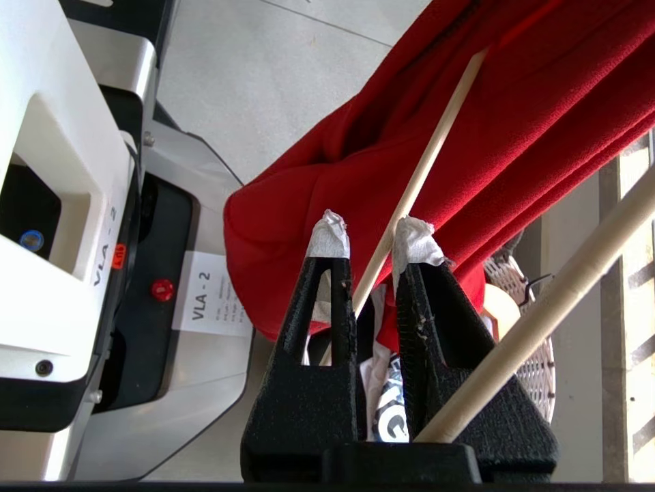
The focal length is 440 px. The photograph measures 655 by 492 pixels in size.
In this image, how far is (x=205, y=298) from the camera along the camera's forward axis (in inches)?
22.56

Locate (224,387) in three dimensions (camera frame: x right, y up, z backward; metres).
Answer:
(-0.129, -0.177, -0.556)

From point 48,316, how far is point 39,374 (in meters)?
0.102

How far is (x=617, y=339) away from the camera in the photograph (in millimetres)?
737

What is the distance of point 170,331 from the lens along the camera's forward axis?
1.823 ft

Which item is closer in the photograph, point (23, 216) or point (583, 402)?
point (23, 216)

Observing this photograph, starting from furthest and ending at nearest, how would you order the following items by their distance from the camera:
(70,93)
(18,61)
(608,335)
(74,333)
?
(608,335) > (74,333) > (70,93) > (18,61)

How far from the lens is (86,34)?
367 mm

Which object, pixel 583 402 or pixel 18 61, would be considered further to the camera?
pixel 583 402

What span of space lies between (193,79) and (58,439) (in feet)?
2.564

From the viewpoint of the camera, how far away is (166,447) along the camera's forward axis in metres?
0.527

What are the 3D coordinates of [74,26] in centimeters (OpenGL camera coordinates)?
(-21.0, 18.2, -36.7)

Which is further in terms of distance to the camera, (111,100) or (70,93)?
(111,100)

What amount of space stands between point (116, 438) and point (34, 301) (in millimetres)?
364

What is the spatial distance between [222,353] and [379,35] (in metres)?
0.871

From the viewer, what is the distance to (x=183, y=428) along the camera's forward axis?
1.757 feet

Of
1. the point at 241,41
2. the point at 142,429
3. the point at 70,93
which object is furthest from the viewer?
the point at 241,41

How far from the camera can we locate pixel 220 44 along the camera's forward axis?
950mm

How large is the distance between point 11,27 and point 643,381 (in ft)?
2.964

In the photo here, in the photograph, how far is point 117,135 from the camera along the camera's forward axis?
1.027 ft

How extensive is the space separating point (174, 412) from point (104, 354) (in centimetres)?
19.8

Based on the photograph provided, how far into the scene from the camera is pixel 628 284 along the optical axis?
0.756 metres

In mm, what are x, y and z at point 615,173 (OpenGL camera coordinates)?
(544, 137, -818)
